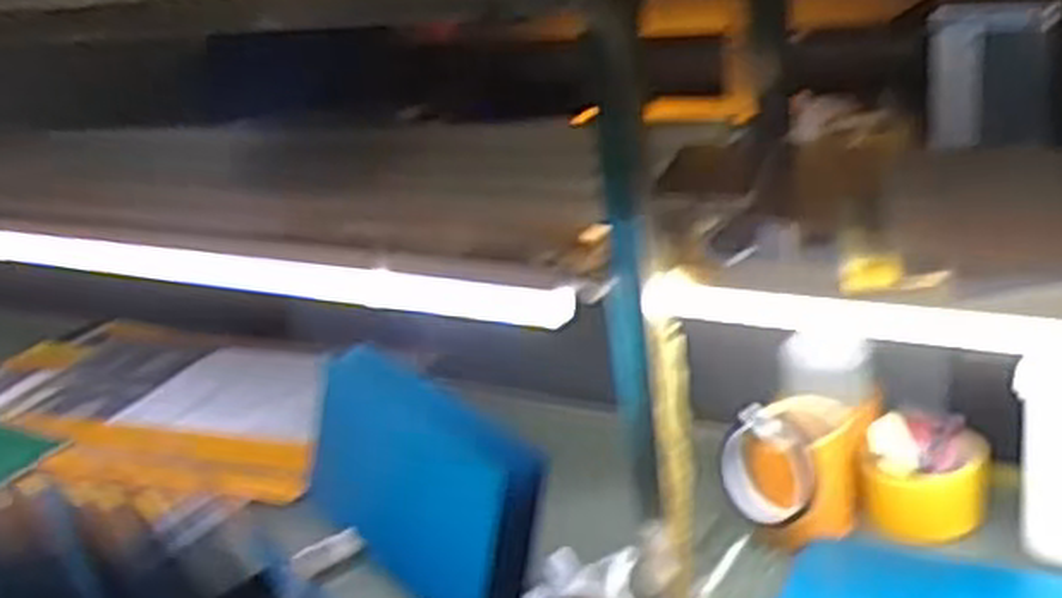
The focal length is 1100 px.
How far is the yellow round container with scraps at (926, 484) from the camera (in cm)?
92.7
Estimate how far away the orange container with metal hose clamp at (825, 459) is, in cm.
93.7
